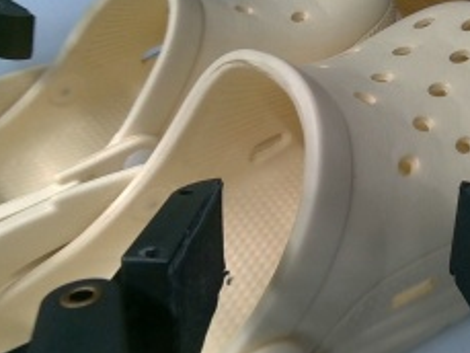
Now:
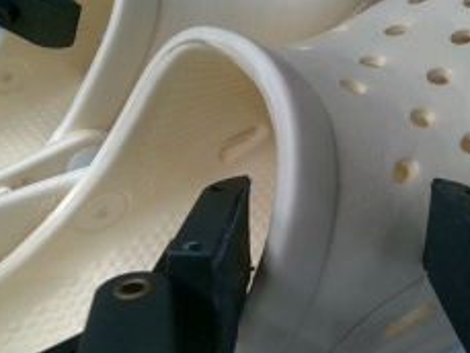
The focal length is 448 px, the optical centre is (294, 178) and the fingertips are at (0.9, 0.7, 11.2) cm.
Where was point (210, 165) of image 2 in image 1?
[242, 165]
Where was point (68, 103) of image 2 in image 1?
[122, 113]
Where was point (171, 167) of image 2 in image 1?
[211, 166]
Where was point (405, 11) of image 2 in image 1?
[410, 34]
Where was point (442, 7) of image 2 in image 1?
[442, 31]
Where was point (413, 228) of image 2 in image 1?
[415, 214]
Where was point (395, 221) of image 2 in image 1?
[400, 206]
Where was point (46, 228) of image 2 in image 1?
[107, 217]
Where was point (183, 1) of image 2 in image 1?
[222, 27]
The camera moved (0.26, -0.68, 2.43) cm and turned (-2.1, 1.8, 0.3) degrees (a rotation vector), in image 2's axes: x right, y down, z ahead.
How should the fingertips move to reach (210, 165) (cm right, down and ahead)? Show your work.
Same point in image 1: (242, 165)
Lens distortion: small
With the camera's turn undone = (242, 165) rotated by (2.1, -1.8, -0.3) degrees = (227, 149)
Shift in x = 227 - 210 = 17 px
Pixels from centre = 227 - 294 = -67 px
Depth = (focal length * move right - pixels from centre * move ahead) / shift = (448 * 0.26 - (-67) * 2.43) / 17 = (116.48 - (-162.81)) / 17 = 279.29 / 17 = 16.4 cm
Right of the camera = (x - centre x) * depth / focal length = (210 - 294) * 16.4 / 448 = -3.1 cm
Down from the camera = (y - centre y) * depth / focal length = (165 - 178) * 16.4 / 448 = -0.5 cm
From the fingertips = (right, down, depth) - fingertips = (-3.1, -0.5, 16.4) - (0.9, 0.7, 11.2) = (-4.0, -1.2, 5.2) cm
Would the fingertips close on that exact spot? no
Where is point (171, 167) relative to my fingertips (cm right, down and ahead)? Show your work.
Same point in image 1: (211, 166)
Lens distortion: small
With the camera's turn undone = (211, 166) rotated by (2.1, -1.8, -0.3) degrees = (196, 150)
Shift in x = 196 - 171 = 25 px
Pixels from centre = 196 - 294 = -98 px
Depth = (focal length * move right - pixels from centre * move ahead) / shift = (448 * 0.26 - (-98) * 2.43) / 25 = (116.48 - (-238.14)) / 25 = 354.62 / 25 = 14.2 cm
Right of the camera = (x - centre x) * depth / focal length = (171 - 294) * 14.2 / 448 = -3.9 cm
Down from the camera = (y - centre y) * depth / focal length = (167 - 178) * 14.2 / 448 = -0.3 cm
From the fingertips = (right, down, depth) - fingertips = (-3.9, -0.3, 14.2) - (0.9, 0.7, 11.2) = (-4.8, -1.0, 3.0) cm
Would the fingertips close on that exact spot? no
